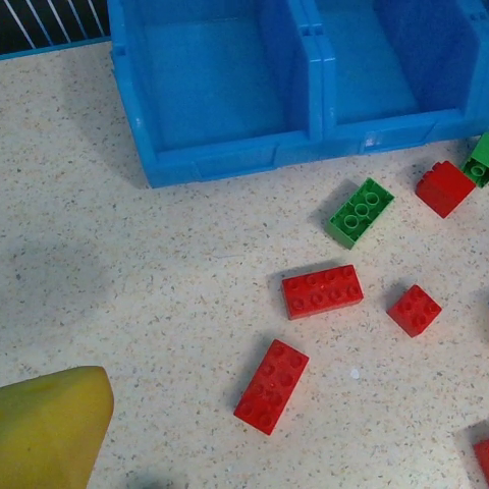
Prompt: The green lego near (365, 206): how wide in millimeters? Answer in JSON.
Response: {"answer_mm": 30}

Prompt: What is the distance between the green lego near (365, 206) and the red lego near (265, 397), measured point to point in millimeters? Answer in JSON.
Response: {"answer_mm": 184}

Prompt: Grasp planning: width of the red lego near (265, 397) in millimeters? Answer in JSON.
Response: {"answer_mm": 31}

